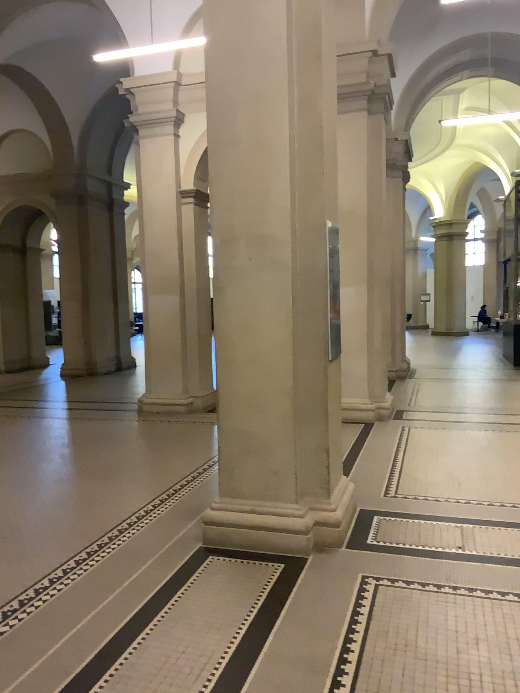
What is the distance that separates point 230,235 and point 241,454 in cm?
142

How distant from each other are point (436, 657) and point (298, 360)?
1806mm

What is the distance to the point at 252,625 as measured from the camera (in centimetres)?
277

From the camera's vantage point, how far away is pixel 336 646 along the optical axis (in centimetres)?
259

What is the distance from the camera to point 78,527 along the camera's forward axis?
3.98 m

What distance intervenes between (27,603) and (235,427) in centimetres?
152

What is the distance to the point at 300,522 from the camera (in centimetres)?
361

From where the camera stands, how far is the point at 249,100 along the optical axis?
141 inches

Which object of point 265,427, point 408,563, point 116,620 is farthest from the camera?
point 265,427

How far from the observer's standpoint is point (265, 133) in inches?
140

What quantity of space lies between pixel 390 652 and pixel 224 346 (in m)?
1.97

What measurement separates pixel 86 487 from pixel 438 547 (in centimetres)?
282

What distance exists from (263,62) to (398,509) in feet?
10.4

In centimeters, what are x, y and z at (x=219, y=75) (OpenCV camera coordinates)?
(-25, -166, 363)

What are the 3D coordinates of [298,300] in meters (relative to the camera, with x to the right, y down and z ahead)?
(0.25, -0.24, 3.66)

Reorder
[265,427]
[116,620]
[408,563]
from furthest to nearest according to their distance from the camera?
1. [265,427]
2. [408,563]
3. [116,620]

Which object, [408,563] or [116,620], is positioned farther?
[408,563]

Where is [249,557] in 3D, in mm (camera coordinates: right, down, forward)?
(-59, 1326, 3490)

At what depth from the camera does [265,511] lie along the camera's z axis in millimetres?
3709

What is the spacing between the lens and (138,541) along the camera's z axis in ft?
12.3

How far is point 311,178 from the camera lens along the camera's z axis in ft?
11.9

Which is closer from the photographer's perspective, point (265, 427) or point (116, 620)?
point (116, 620)
